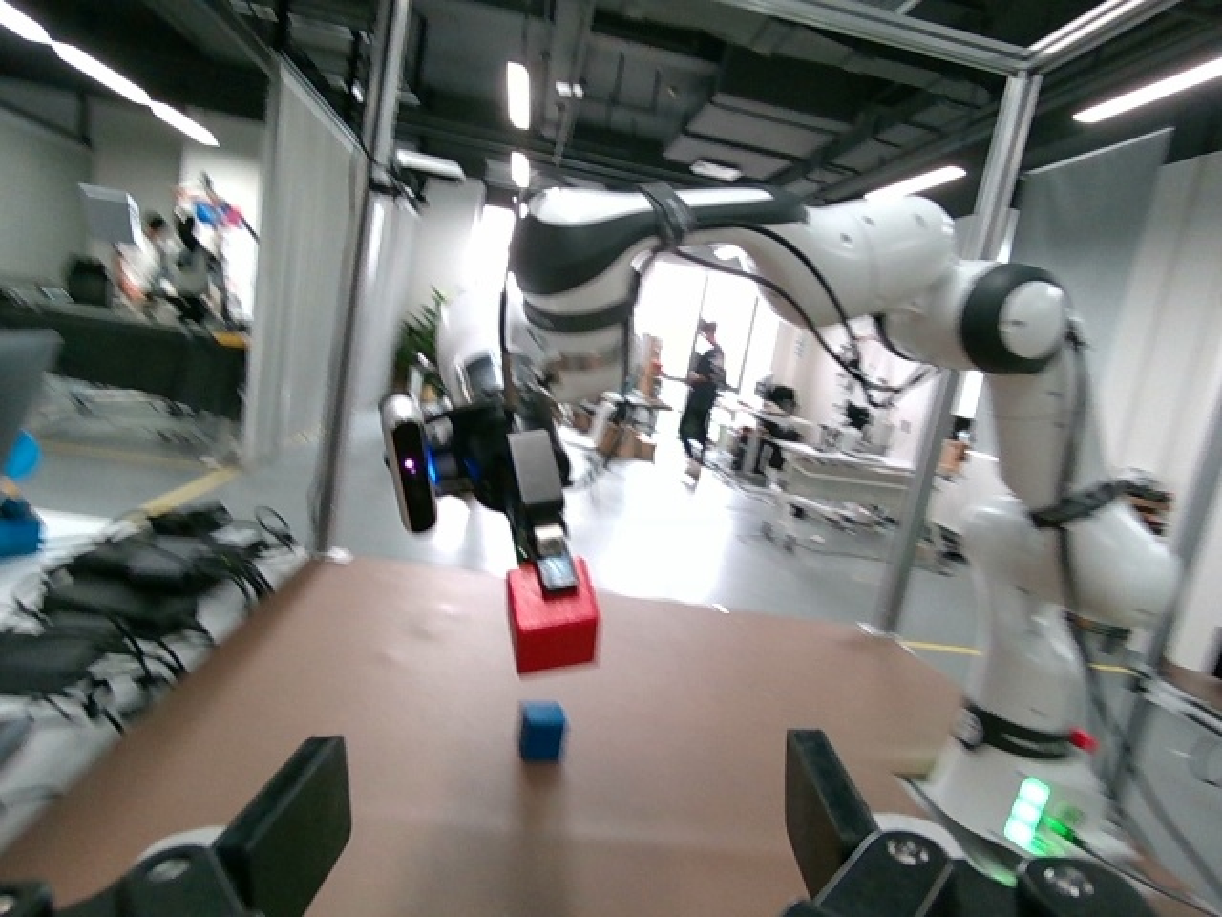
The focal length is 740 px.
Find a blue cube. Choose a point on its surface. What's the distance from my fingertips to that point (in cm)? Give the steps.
Where the fingertips would meet: pixel (570, 746), depth ≈ 16.4 cm
Blue cube: pixel (541, 740), depth ≈ 88.4 cm
Forward = object depth - fingertip depth = 88.4 - 16.4 = 72.0 cm
Right of the fingertips ≈ -8.1 cm
Down from the fingertips ≈ 26.5 cm
Total distance = sqrt(forward^2 + right^2 + down^2) = sqrt(72.0^2 + (-8.1)^2 + 26.5^2) = 77.1 cm
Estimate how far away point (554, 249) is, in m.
0.56
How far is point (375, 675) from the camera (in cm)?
102.1
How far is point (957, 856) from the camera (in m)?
0.10
